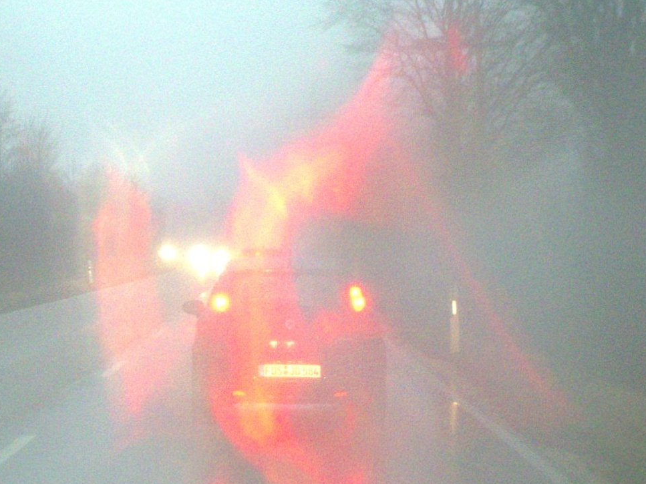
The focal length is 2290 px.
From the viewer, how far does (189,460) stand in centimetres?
1831

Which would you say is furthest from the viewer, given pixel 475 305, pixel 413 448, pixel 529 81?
pixel 475 305

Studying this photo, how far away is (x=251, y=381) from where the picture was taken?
18365 millimetres

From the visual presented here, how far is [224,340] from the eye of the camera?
1837cm

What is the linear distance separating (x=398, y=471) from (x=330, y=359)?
1.04m

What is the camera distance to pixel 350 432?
60.2 feet

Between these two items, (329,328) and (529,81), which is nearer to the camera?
(529,81)

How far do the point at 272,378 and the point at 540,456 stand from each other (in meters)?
2.36

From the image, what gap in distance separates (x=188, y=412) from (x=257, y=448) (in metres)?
0.63

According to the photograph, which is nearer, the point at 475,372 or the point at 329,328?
the point at 329,328

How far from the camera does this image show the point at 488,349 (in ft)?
107

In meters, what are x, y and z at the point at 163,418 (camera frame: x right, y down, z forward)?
(-1.27, 1.40, 18.23)

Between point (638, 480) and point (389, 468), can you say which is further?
point (389, 468)

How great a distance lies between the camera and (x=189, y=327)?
18.3m

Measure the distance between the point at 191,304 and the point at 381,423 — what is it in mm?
1803

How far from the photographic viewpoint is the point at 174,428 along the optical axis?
59.6 ft

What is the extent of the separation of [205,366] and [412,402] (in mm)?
1679

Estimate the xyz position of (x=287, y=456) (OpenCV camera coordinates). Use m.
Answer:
(-0.28, 1.70, 18.18)

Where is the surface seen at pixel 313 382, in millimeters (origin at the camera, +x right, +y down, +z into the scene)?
(-76, 1115, 18311)

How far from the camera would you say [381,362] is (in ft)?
60.1

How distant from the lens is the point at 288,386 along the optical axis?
18.3m

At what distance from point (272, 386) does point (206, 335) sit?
0.67m

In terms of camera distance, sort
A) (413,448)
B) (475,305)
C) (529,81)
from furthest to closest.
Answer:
1. (475,305)
2. (413,448)
3. (529,81)
